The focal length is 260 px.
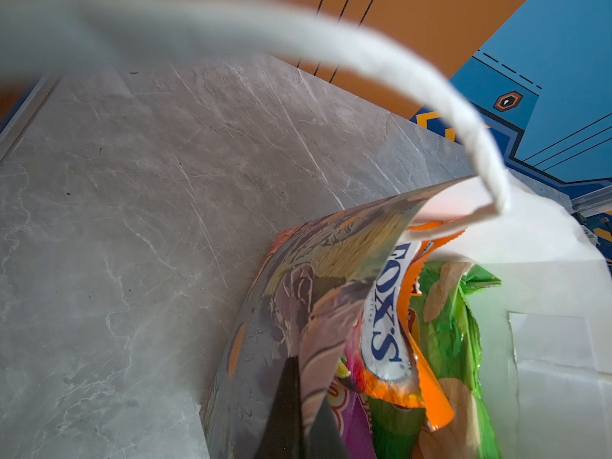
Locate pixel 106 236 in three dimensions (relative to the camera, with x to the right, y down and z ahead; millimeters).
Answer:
(-233, 7, 298)

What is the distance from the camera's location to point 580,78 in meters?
0.48

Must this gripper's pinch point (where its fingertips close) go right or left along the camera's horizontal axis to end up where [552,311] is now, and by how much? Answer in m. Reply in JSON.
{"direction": "right", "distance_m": 0.205}

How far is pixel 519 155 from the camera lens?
65.5cm

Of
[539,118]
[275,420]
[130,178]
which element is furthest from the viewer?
[539,118]

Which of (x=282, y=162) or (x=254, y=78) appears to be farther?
(x=254, y=78)

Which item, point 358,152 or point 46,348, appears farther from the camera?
point 358,152

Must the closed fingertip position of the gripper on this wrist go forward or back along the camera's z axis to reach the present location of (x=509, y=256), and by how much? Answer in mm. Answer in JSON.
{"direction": "forward", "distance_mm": 108}

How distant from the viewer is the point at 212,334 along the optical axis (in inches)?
11.96

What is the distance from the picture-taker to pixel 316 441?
0.202 ft

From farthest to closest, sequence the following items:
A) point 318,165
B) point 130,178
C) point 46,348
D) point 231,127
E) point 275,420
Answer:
1. point 318,165
2. point 231,127
3. point 130,178
4. point 46,348
5. point 275,420

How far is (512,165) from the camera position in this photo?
0.69 metres

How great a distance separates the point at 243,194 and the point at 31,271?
9.49 inches

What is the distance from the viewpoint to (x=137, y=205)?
0.32 metres

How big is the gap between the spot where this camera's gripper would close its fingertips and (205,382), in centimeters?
24.6

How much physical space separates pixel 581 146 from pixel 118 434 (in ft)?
3.22

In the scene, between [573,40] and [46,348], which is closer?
[46,348]

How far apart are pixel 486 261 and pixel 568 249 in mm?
50

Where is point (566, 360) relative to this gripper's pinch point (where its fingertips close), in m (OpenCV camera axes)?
(0.210, 0.049, 0.114)

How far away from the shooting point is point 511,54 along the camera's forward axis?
0.45 m

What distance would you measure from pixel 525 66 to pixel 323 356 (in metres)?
0.64

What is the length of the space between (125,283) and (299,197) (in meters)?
0.25

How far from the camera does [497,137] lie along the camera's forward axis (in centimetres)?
61.4

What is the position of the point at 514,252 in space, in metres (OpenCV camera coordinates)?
(0.158, 0.016, 0.197)

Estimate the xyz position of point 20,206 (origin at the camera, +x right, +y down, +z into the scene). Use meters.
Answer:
(-0.314, -0.024, 0.279)

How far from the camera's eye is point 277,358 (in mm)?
108

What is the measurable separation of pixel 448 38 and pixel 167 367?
615 mm
